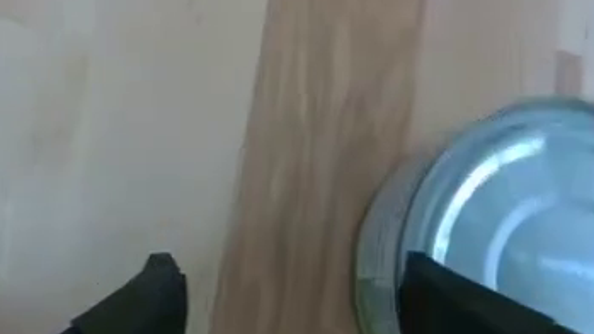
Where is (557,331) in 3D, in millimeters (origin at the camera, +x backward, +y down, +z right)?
(-74, 21, 34)

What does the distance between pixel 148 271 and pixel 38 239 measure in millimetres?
44

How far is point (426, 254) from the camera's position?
11.3 centimetres

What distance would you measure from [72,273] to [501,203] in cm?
9.7

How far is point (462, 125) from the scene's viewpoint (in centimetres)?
16.0

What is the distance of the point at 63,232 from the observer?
0.125 meters

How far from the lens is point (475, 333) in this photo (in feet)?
0.257

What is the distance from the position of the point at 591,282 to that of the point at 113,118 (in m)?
0.114

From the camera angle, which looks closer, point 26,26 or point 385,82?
point 26,26

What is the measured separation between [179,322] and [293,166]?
0.062 m

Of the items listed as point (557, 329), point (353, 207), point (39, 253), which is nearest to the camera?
point (557, 329)

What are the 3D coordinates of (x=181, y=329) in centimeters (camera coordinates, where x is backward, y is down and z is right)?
(-9.3, 2.8, -2.0)

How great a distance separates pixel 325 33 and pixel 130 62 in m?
0.054

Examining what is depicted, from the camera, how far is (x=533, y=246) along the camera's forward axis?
12.0 cm

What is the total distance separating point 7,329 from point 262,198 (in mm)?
68

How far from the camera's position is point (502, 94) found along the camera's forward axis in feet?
0.543

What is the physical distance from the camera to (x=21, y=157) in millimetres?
126

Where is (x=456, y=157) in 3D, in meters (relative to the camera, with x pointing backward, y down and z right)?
(-0.121, -0.002, 0.033)

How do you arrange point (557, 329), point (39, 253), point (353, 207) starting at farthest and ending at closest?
point (353, 207) > point (39, 253) > point (557, 329)

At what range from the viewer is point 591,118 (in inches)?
5.18

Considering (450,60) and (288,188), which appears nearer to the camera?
(288,188)

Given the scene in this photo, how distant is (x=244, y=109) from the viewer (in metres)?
0.144

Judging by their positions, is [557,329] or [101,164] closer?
[557,329]
